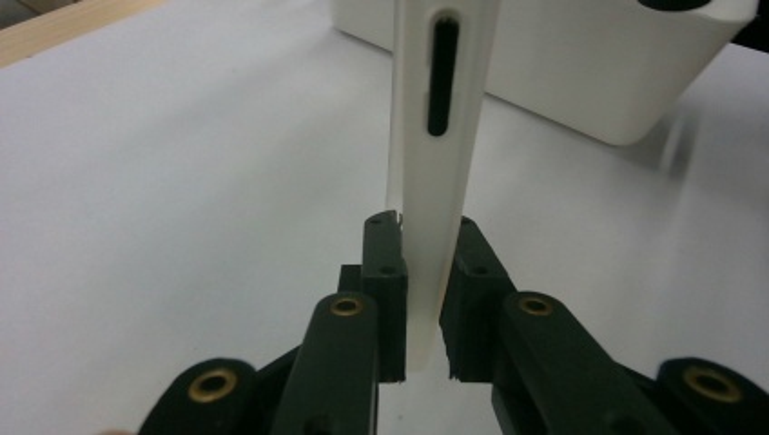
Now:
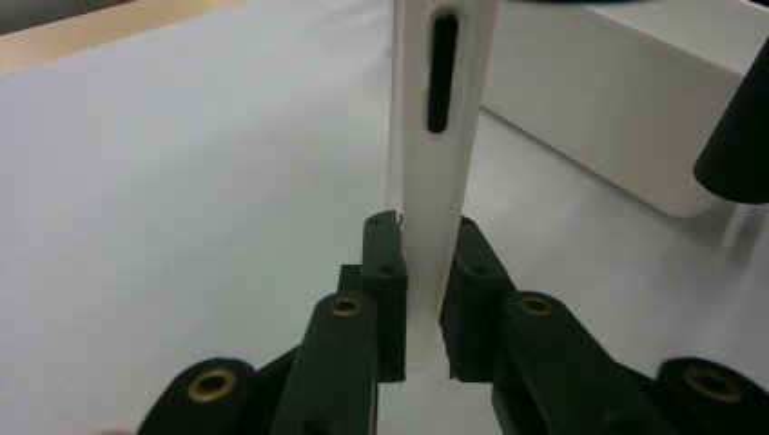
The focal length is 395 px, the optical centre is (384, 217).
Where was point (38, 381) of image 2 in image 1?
[42, 380]
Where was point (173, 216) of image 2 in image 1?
[146, 210]
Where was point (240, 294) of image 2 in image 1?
[227, 271]
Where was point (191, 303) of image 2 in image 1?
[180, 287]
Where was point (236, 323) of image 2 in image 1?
[228, 297]
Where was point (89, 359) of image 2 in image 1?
[89, 353]
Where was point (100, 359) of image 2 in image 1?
[100, 351]
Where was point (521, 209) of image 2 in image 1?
[480, 156]
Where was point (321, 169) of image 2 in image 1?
[286, 146]
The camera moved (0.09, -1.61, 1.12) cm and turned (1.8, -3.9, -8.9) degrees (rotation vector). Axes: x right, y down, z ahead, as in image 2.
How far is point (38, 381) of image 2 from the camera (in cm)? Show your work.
In image 1: (42, 380)
Lens distortion: small
With the camera's turn undone = (42, 380) rotated by (-1.8, 3.9, 8.9) degrees = (63, 334)
Parallax in y = 334 - 381 = -47 px
Pixels from centre = 334 - 217 = 117 px
Depth = (focal length * move down - pixels from centre * move ahead) / parallax = (395 * (-1.61) - 117 * 1.12) / (-47) = (-635.95 - 131.04) / (-47) = -766.99 / (-47) = 16.3 cm
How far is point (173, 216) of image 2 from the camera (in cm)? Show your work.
In image 1: (146, 210)
Lens distortion: small
With the camera's turn undone = (146, 210) rotated by (-1.8, 3.9, 8.9) degrees = (184, 189)
Parallax in y = 189 - 216 = -27 px
Pixels from centre = 189 - 217 = -28 px
Depth = (focal length * move down - pixels from centre * move ahead) / parallax = (395 * (-1.61) - (-28) * 1.12) / (-27) = (-635.95 - (-31.36)) / (-27) = -604.59 / (-27) = 22.4 cm
